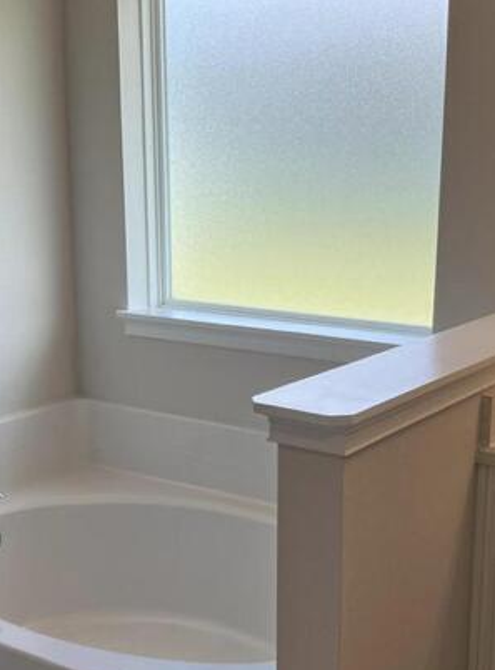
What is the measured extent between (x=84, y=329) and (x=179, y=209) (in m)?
0.49

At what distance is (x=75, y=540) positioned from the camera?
2.96 m

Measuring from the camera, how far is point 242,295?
310cm

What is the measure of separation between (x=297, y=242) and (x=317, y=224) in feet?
0.28

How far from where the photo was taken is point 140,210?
3.15m

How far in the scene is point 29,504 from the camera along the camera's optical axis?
292 centimetres

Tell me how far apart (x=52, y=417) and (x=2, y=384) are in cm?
21

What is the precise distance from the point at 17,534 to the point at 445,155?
1553 mm

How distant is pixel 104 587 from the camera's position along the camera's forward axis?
2.96 metres

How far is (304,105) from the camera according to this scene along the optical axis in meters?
2.90

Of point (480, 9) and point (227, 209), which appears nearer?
point (480, 9)

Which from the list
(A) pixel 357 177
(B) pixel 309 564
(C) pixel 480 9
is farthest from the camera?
(A) pixel 357 177

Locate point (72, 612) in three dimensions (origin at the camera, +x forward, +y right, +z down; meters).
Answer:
(2.93, -0.50, 0.80)

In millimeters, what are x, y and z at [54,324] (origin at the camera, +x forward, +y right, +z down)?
(3191, -597, -32)

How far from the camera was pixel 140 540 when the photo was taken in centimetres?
297

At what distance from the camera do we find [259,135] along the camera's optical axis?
2.99 m

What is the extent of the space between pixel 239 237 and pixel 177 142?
1.17ft

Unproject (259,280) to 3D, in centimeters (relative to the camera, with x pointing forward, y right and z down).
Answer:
(306, 4, -16)

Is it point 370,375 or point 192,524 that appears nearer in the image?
point 370,375

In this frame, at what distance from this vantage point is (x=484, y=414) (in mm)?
1918

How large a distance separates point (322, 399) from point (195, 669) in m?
0.72

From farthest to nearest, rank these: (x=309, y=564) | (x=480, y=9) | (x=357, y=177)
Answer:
1. (x=357, y=177)
2. (x=480, y=9)
3. (x=309, y=564)

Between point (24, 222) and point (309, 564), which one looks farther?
point (24, 222)
